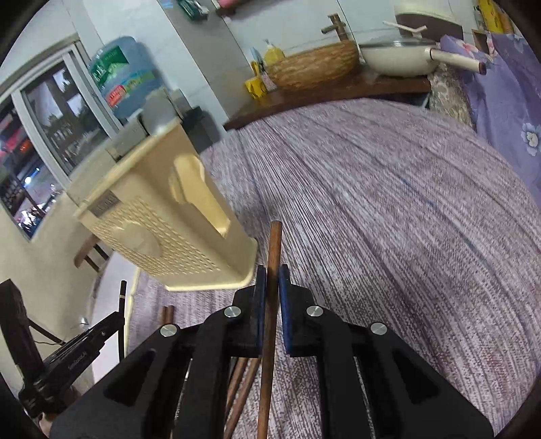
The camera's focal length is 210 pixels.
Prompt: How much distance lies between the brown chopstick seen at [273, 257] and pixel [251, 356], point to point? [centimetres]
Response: 6.6 cm

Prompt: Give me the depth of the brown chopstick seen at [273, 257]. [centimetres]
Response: 12.5 cm

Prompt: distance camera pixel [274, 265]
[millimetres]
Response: 123 mm

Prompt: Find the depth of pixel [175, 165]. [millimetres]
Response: 130 mm

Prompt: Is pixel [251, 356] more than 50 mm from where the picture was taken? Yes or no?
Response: Yes

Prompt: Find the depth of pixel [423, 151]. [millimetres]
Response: 216 mm

